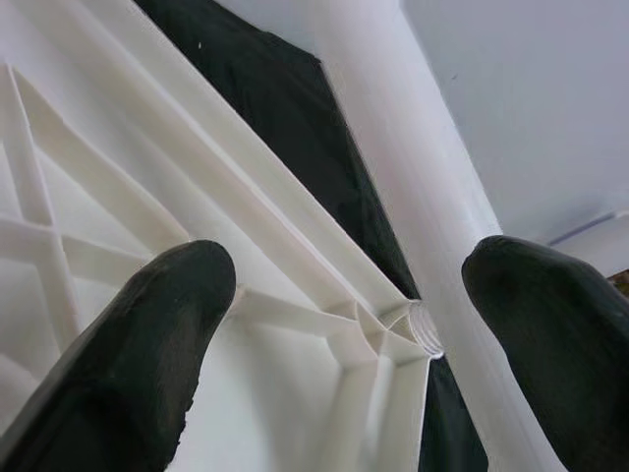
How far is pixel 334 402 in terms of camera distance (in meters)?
0.216

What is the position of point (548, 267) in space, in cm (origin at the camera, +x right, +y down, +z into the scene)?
(4.2, 0.6, 7.1)

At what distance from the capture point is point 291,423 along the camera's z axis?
187mm

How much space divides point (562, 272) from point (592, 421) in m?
0.024

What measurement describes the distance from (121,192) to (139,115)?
0.059 meters

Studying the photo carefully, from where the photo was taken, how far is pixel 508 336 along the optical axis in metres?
0.082

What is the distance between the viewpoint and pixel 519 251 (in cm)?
7.8

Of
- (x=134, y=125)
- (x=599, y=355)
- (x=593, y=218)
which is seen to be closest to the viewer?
(x=599, y=355)

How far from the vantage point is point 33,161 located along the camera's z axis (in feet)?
0.399

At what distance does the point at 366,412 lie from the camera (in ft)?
0.663

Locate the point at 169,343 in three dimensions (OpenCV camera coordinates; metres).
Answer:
(-0.026, 0.019, 0.070)

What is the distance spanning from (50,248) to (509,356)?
5.03 inches

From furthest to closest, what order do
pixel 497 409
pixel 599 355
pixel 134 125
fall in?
pixel 134 125 > pixel 497 409 > pixel 599 355

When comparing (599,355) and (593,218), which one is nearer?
(599,355)

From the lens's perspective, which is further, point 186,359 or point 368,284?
point 368,284

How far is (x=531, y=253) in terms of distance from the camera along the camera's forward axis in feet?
0.251

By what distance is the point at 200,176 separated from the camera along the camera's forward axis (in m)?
0.203

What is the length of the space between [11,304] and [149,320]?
0.245 feet

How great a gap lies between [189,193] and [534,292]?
16.2cm

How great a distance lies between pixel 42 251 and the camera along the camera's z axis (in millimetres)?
116

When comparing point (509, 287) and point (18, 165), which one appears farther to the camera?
point (18, 165)

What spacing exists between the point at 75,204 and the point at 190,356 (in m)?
0.090

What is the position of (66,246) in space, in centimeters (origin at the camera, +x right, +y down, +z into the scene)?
(-8.2, 0.4, 12.7)
